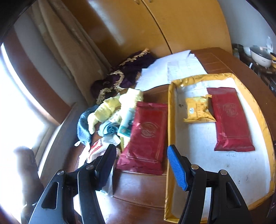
the yellow snack pack at <198, 110> distance from lens (inches): 7
the red pouch at <146, 131> depth value (inches): 9
farther from viewpoint the gold-rimmed tray at <170, 138> vs pixel <174, 161>: gold-rimmed tray at <170, 138>
the red pouch at <146, 131> to the gold-rimmed tray at <170, 138> dist (inches): 3
farther item, pixel <213, 60> vs pixel <152, 171>: pixel <213, 60>
pixel <82, 83> range from camera (inches): 18
